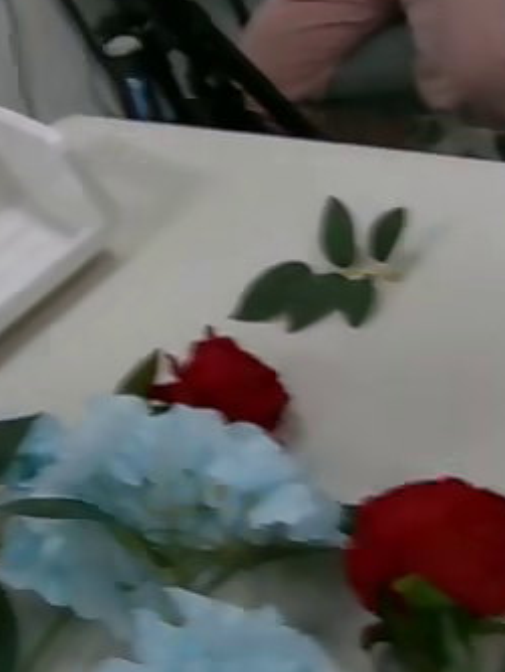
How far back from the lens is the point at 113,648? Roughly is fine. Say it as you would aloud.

Eighteen inches.

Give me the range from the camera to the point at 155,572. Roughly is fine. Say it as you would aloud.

Seventeen inches.

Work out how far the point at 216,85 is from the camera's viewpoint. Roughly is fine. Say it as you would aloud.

Forty-three inches.

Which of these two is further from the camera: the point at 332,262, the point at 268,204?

The point at 268,204.

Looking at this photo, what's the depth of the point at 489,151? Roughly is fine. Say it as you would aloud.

Sixty-nine inches.

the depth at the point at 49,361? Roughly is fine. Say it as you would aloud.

Twenty-seven inches.

